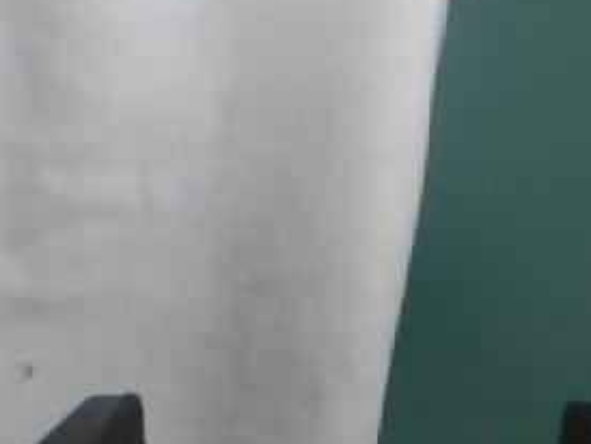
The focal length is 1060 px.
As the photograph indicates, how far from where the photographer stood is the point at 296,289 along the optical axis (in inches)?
7.45

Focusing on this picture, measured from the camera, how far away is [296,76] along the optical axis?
18.4 cm

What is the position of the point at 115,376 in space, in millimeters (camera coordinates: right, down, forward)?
(-31, 27, 188)

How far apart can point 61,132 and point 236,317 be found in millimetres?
44

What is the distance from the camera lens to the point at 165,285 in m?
0.188

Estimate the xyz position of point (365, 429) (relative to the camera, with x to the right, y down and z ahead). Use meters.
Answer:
(0.013, 0.038, 0.194)

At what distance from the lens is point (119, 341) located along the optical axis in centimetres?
18.8

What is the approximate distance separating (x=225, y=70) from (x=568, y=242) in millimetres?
70

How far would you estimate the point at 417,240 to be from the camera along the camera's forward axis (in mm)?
191

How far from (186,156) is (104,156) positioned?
0.046 feet

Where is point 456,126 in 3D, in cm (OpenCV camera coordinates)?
(2.9, -1.7, 19.0)

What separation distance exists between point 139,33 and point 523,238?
7.8 centimetres

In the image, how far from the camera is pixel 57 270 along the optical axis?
18.6 cm

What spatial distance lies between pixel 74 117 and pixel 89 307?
33 mm

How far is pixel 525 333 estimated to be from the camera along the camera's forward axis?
7.68 inches

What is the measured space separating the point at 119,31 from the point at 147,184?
27mm

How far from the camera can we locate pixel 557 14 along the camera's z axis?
0.189 m

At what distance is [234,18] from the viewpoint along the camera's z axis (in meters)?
0.183
